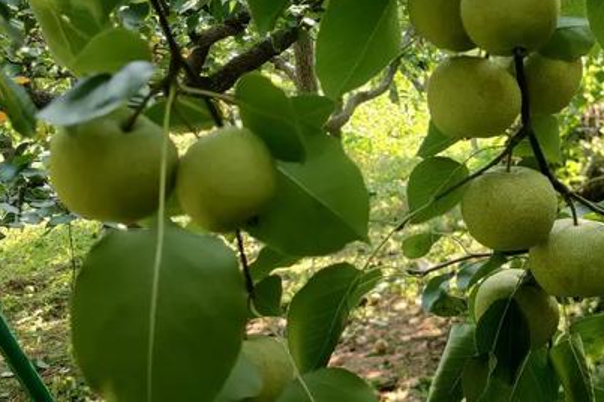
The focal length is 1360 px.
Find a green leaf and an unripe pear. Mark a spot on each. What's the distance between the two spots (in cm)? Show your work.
Green leaf: at (158, 332), depth ≈ 60.5 cm
Unripe pear: at (111, 168), depth ≈ 68.5 cm
Difference in the image plane ≈ 7.6 cm
Depth difference = 68.5 - 60.5 = 8.0 cm
Distance = √(difference in the image plane² + depth difference²) = √(7.6² + 8.0²) = 11.0 cm
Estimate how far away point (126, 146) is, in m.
0.685
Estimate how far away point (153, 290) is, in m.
0.611
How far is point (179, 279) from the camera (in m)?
0.616
